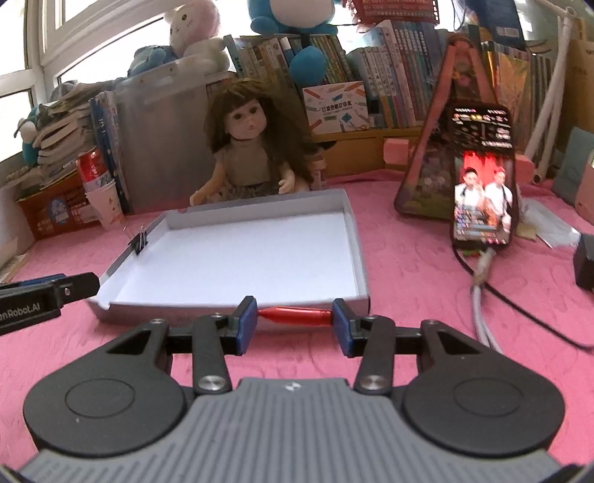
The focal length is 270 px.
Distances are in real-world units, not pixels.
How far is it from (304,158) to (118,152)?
41.4 centimetres

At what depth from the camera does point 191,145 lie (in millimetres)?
512

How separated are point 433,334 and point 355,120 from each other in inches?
19.02

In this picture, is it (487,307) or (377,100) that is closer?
(487,307)

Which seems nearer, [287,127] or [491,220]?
[491,220]

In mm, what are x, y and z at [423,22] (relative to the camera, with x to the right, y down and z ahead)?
(269, -443, 396)

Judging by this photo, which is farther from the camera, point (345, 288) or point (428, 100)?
point (428, 100)

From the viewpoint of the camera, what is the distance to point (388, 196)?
43.0 cm

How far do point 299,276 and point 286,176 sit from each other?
0.197m

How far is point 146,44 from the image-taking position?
0.548 meters

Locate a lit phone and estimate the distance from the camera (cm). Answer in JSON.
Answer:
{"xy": [483, 178], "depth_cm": 25.1}

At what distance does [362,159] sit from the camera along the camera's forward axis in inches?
19.91

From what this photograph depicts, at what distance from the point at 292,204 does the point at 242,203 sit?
7.6 cm

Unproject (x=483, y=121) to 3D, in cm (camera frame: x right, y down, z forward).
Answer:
(21.2, -12.8, 23.5)

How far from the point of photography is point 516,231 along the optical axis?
283 millimetres

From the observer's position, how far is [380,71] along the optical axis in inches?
17.24

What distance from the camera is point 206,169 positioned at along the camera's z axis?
1.726ft

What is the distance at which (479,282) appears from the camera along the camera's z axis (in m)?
0.208
